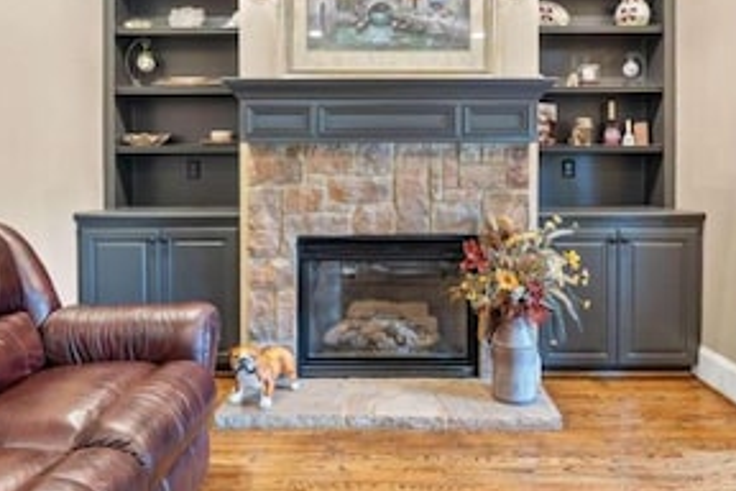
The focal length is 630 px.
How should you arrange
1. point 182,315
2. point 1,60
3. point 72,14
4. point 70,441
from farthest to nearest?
point 72,14
point 1,60
point 182,315
point 70,441

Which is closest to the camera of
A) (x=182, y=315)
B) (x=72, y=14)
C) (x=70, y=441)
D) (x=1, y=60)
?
(x=70, y=441)

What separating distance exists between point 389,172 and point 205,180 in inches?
55.4

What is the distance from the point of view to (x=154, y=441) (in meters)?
1.84

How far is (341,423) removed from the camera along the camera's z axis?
320cm

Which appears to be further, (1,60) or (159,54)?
(159,54)

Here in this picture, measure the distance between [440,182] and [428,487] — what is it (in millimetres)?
1647

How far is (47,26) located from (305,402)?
2410mm

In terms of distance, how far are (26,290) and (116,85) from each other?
1.99 meters

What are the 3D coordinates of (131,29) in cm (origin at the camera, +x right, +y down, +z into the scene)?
(-150, -139, 397)

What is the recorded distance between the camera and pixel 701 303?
12.1 feet

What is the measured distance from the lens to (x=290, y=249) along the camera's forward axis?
3657 millimetres

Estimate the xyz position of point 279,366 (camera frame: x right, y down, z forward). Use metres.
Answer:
(-0.45, 0.61, 3.41)

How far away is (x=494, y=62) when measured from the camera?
3483 millimetres

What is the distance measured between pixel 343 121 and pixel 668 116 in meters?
2.08

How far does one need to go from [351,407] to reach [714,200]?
2.32m

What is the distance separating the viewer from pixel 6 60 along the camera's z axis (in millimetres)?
3053

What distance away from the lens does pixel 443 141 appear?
11.4ft

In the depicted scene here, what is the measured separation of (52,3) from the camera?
11.1 feet

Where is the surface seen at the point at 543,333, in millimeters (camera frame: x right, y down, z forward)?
(1055, 506, 3814)

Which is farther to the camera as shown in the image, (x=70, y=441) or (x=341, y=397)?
(x=341, y=397)

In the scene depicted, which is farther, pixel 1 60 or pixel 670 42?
pixel 670 42

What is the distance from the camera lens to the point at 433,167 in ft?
11.7
